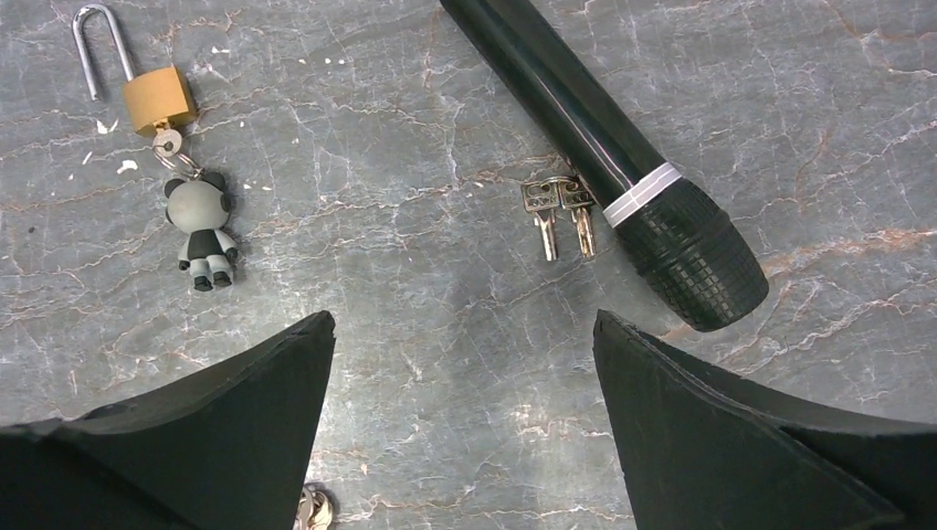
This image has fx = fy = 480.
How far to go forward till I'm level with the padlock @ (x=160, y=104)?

13.0 centimeters

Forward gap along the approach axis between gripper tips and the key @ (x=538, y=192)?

9.8 centimeters

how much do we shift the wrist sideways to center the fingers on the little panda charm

Left: 12.6 centimeters

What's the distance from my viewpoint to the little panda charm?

22.7 centimeters

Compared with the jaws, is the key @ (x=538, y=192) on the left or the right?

Right

